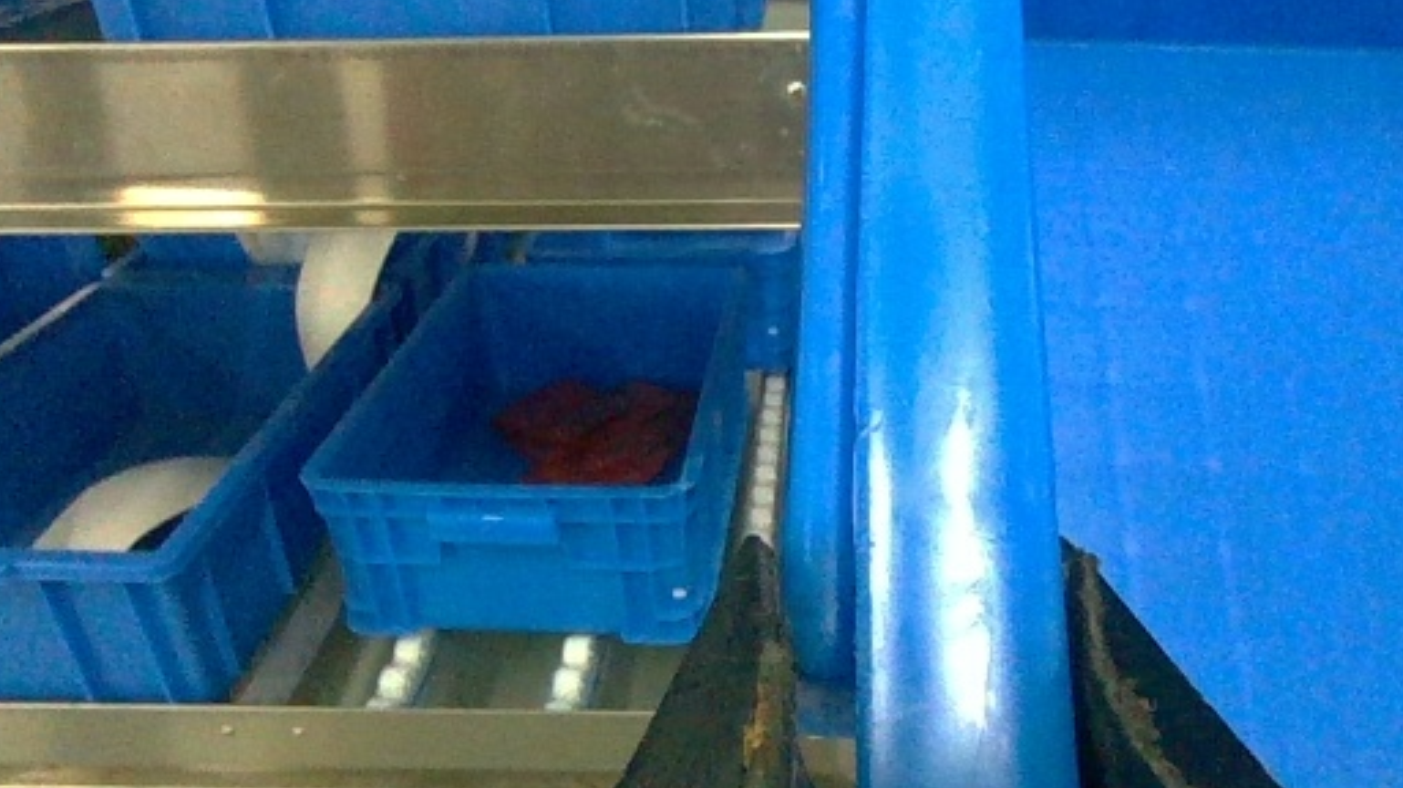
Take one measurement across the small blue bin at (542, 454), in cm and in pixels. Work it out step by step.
True size: about 35.0 cm
Opposite edges: (318, 454), (739, 454)
Size in the image = 739 - 318 = 421 px
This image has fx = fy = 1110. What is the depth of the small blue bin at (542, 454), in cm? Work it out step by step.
Distance = focal length * true size / size in the image = 1110 * 35.0 / 421 = 92.3 cm
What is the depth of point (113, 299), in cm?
114.4
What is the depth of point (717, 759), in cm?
7.2
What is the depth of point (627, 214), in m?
0.547
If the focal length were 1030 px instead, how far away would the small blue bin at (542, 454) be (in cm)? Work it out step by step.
Distance = focal length * true size / size in the image = 1030 * 35.0 / 421 = 85.6 cm
